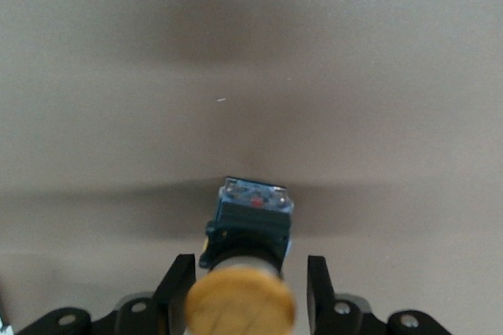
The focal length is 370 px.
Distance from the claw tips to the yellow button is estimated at 4.4 centimeters.
